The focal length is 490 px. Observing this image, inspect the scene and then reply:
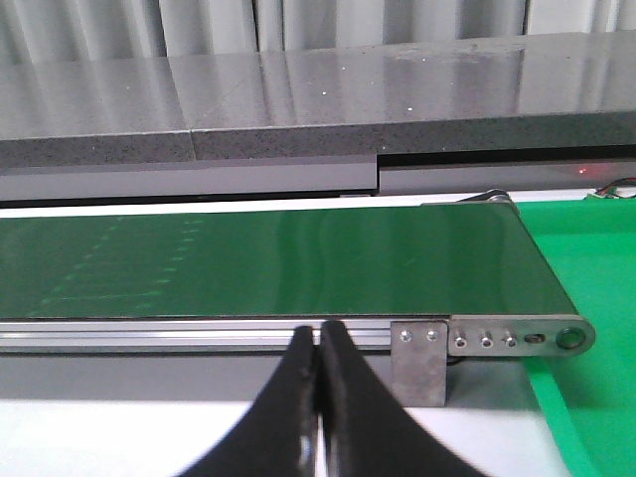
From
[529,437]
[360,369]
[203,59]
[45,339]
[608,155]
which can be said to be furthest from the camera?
[203,59]

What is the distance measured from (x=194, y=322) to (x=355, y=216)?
169mm

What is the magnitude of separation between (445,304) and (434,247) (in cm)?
6.9

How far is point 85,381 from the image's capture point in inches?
14.34

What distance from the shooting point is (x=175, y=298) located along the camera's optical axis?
32.7cm

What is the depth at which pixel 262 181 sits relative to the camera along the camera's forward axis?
62.4 centimetres

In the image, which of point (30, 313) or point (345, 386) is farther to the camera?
point (30, 313)

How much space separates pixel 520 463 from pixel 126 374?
27.3 cm

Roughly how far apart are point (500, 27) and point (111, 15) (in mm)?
918

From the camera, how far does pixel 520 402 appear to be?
12.54 inches

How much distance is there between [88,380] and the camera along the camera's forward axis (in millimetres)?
365

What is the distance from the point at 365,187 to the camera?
620 mm

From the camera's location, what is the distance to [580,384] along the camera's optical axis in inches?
12.74

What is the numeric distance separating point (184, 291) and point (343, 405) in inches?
10.68

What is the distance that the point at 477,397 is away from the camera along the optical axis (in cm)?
32.5

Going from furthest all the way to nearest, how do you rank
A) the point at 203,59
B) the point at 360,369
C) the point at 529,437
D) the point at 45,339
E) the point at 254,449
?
the point at 203,59
the point at 45,339
the point at 529,437
the point at 360,369
the point at 254,449

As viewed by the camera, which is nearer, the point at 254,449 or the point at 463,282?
the point at 254,449

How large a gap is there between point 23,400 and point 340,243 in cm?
25.3

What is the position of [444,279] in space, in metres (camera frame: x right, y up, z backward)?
(0.086, -0.035, -0.323)

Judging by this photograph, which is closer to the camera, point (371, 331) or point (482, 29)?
point (371, 331)

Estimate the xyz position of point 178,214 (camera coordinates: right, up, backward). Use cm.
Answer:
(-12.3, 1.2, -44.1)

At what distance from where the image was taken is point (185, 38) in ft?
3.904

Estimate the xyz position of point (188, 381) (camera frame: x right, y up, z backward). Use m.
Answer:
(-0.092, -0.112, -0.356)
